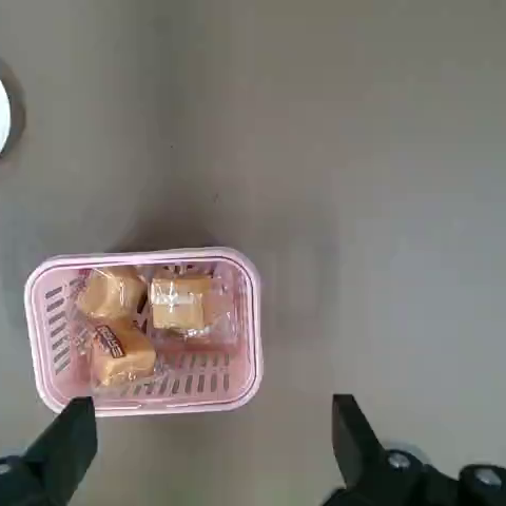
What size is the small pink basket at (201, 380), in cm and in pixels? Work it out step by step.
Real size ~ 27.4 cm
Edge pixels: (30, 338), (259, 327)
Apparent size = sqrt((259 - 30)**2 + (338 - 327)**2) = 229 px
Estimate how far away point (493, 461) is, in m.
0.678
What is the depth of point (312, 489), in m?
0.685
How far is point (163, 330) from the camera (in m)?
0.629
